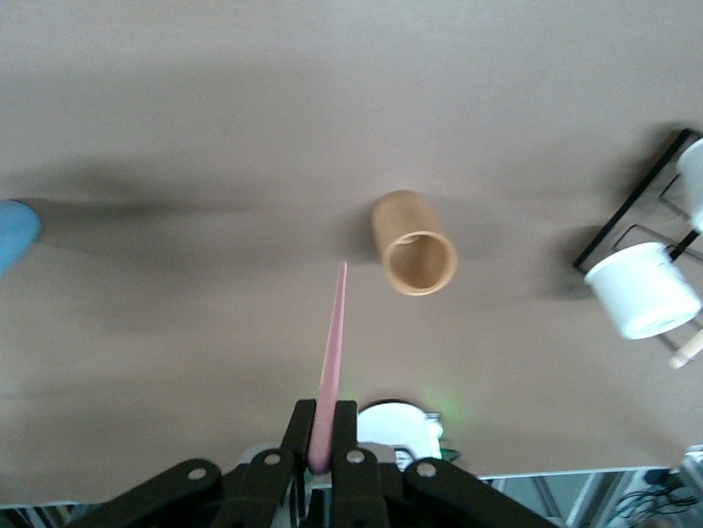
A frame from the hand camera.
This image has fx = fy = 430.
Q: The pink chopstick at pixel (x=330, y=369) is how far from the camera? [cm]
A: Roughly 17.4 centimeters.
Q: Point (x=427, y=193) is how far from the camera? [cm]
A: Roughly 56.0 centimeters.
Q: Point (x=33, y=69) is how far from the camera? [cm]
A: Roughly 45.9 centimeters.
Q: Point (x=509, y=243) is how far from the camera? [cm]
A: Roughly 60.5 centimeters.
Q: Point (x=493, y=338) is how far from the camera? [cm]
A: Roughly 69.3 centimeters.
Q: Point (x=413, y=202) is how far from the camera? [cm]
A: Roughly 52.1 centimeters.
